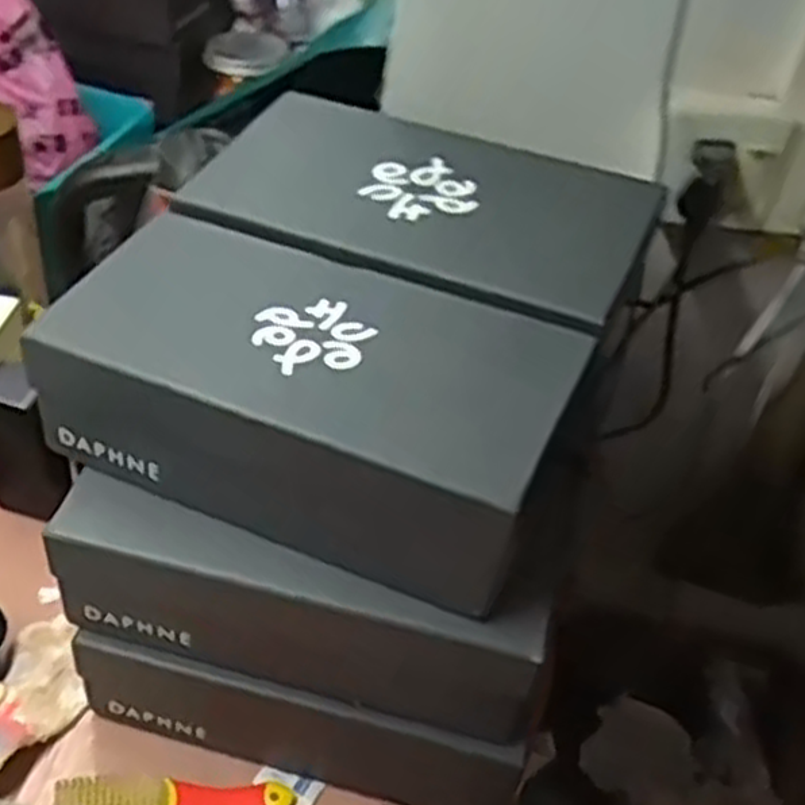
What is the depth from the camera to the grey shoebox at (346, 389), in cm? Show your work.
Opposite edges: (29, 328), (523, 519)
Real size across the view ≈ 32.2 cm
Apparent size = √((523 - 29)² + (519 - 328)²) = 530 px
Focal length ≈ 1020 px
Depth = focal length · real size / apparent size = 1020 · 32.2 / 530 = 62.0 cm
